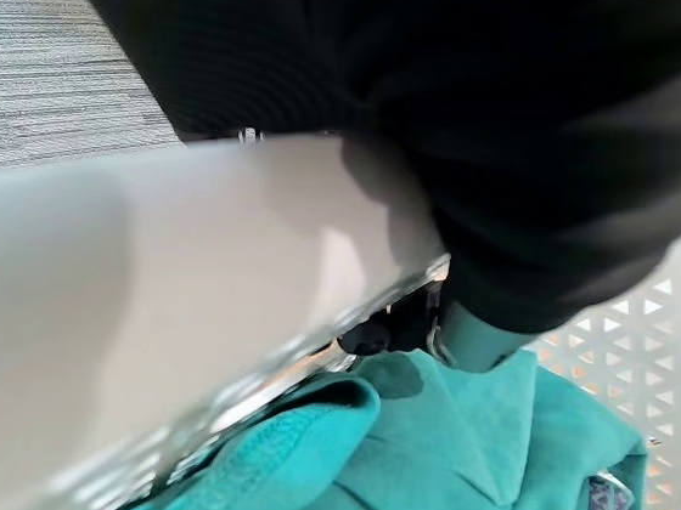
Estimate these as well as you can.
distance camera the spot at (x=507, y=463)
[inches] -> 5.0
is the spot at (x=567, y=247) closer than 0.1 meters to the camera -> yes
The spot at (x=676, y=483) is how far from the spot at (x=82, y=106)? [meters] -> 0.825
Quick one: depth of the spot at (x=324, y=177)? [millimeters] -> 62
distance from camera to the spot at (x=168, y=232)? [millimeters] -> 48
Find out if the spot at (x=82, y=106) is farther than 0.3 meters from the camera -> yes
